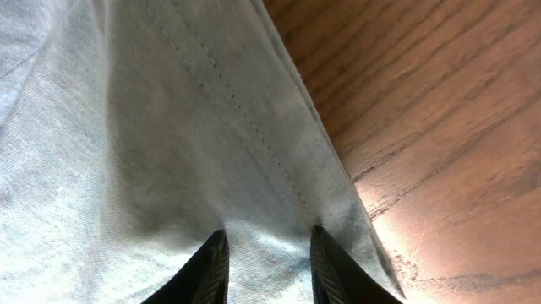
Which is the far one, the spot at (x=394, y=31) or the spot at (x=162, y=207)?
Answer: the spot at (x=162, y=207)
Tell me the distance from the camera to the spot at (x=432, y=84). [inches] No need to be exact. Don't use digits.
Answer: three inches
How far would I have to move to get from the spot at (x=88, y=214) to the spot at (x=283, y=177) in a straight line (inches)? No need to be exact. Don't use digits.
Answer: three inches
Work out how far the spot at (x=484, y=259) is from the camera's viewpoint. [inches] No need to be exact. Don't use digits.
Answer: four inches
